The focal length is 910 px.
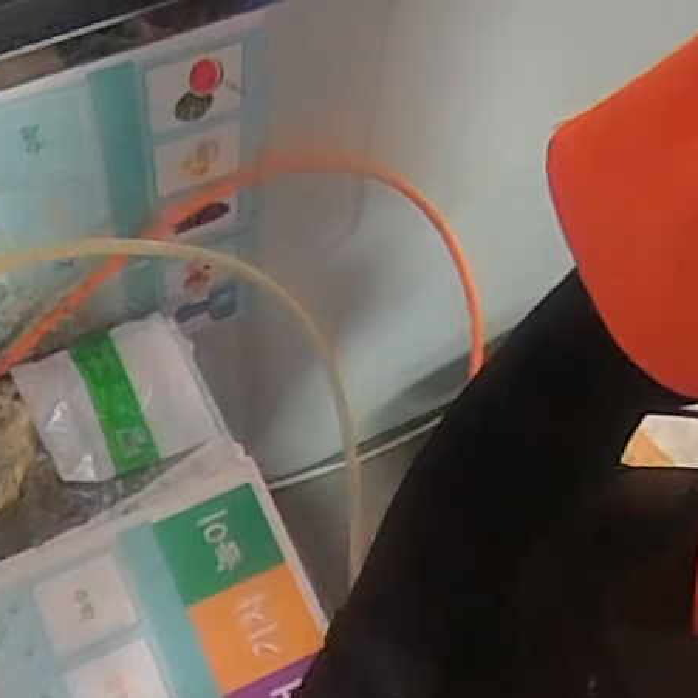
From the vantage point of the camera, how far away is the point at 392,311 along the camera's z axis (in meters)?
1.195

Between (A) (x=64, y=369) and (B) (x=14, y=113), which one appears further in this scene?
(A) (x=64, y=369)

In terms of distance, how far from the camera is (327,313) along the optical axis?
110.2cm

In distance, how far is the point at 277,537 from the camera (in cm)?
73.0

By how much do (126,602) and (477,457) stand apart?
1.104 feet

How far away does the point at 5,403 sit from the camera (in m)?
0.656

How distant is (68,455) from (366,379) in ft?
2.144

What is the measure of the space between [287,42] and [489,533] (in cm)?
34.6

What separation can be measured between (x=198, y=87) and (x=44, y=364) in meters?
0.304

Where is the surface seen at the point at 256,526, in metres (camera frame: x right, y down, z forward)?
(-0.075, 0.144, 0.730)

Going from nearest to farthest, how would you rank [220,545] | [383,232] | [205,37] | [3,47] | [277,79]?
[3,47] → [205,37] → [277,79] → [220,545] → [383,232]

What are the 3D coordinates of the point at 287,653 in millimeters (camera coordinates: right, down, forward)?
(-48, 236, 697)

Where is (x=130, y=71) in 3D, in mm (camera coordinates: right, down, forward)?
(-136, -173, 561)

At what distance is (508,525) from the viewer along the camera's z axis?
514 mm

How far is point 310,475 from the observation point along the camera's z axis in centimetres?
150.8

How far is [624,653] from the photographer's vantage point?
0.493 metres

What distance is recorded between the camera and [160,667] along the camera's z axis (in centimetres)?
68.1

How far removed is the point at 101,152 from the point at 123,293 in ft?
0.651

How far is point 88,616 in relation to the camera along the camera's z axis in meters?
0.691

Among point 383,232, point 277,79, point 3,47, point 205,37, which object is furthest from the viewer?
point 383,232

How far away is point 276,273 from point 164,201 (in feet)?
0.868

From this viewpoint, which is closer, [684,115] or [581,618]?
[684,115]

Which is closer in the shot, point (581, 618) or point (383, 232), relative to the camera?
point (581, 618)
